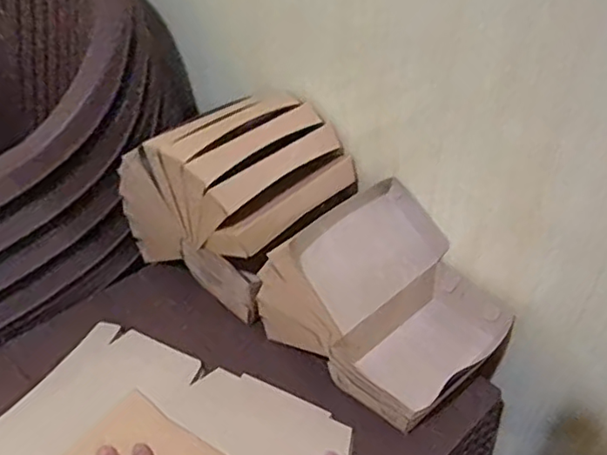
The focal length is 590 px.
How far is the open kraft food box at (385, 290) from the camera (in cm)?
64.3
